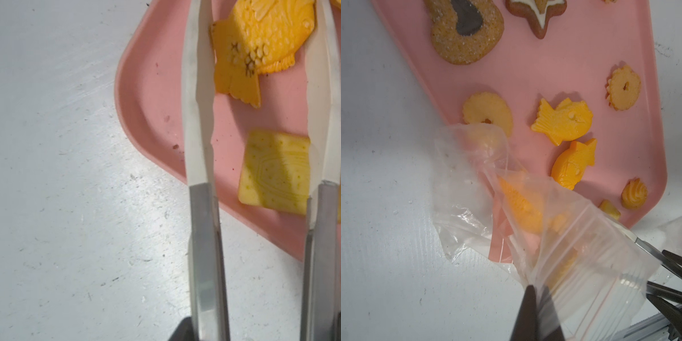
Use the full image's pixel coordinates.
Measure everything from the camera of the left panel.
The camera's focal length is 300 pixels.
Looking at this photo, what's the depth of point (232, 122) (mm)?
152mm
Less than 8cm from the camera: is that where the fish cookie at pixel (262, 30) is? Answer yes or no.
no
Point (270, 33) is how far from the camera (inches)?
5.0in
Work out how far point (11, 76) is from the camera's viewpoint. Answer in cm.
18.7cm
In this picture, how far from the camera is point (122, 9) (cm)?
16.8cm
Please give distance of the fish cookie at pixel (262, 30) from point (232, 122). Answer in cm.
4.4cm
